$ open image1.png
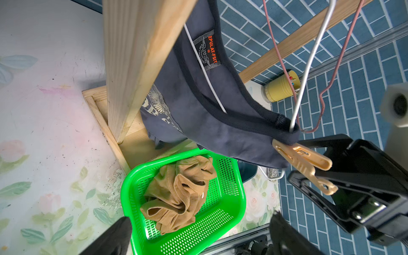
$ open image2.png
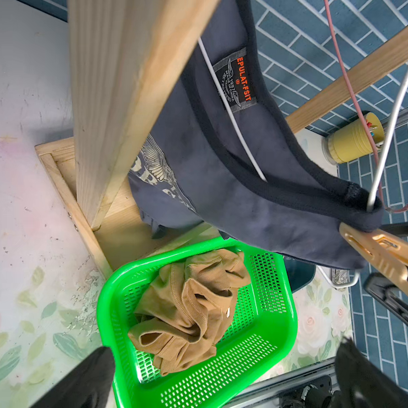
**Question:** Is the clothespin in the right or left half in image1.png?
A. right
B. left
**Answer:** A

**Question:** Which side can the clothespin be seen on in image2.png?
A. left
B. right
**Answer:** B

